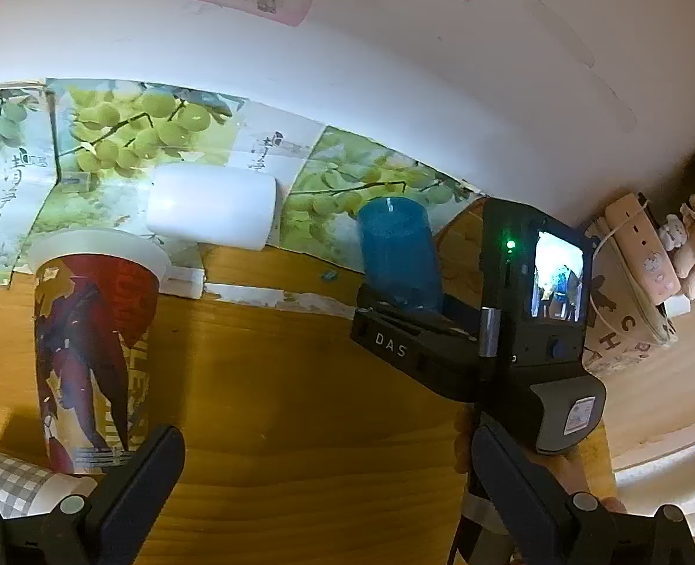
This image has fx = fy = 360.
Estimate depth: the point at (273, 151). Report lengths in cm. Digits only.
26.0
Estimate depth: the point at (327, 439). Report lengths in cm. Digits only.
22.7
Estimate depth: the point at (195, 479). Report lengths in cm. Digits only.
17.3
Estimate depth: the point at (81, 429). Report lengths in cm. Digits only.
11.4
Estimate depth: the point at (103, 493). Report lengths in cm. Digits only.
6.0
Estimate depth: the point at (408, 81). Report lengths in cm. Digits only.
22.1
